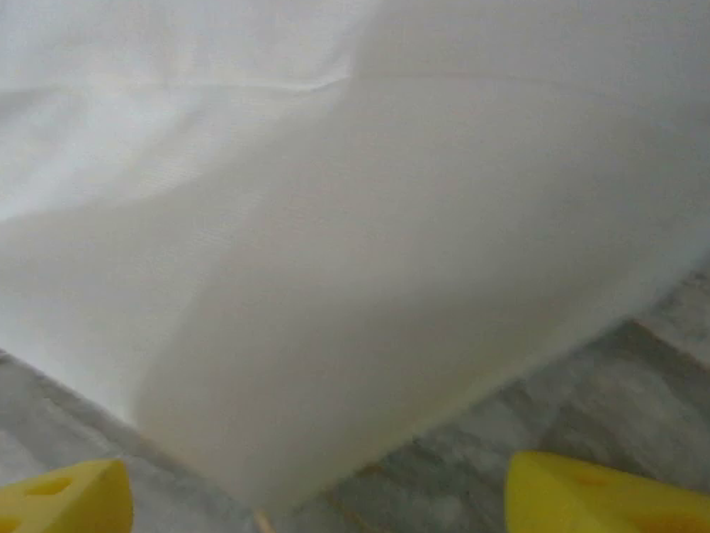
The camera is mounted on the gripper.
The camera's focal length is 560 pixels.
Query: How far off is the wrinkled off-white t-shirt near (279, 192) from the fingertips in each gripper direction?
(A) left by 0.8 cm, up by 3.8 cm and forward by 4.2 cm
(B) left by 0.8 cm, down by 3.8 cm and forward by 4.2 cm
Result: A
